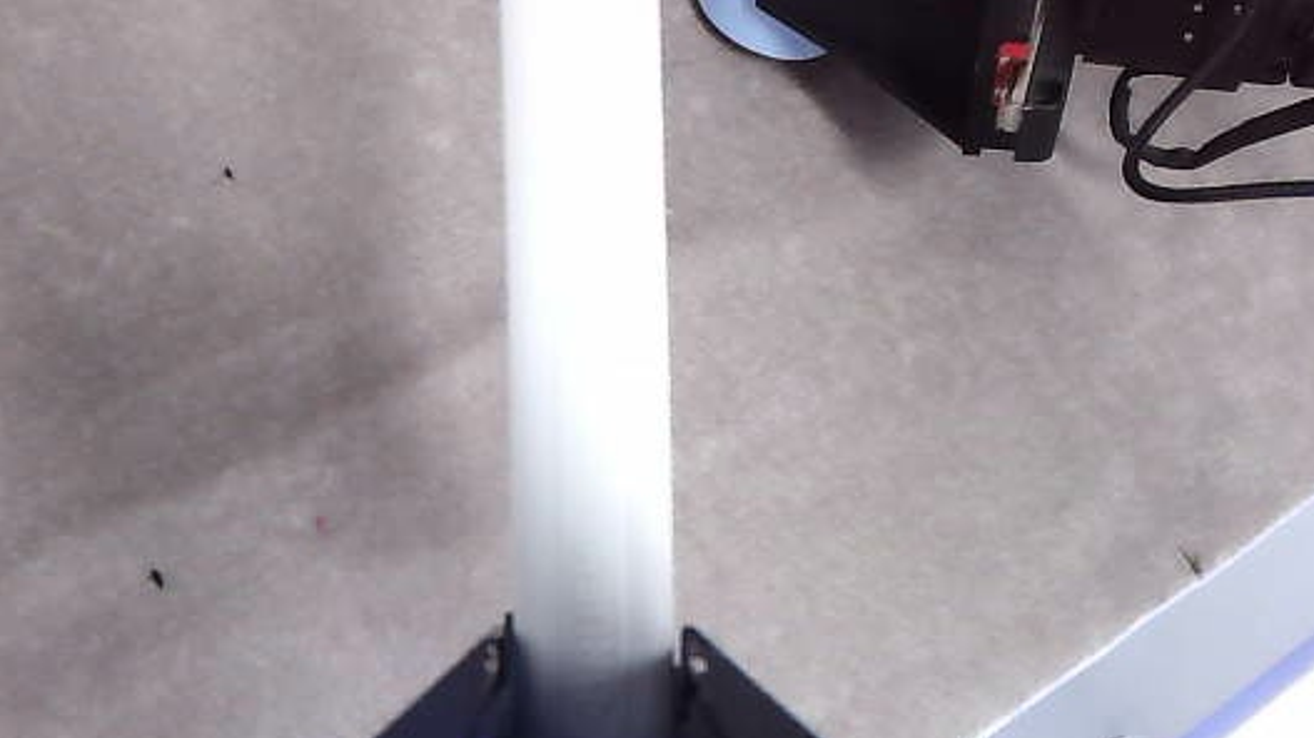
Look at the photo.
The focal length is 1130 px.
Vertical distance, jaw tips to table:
17.5 cm
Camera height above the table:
30.5 cm
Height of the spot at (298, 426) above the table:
0.0 cm
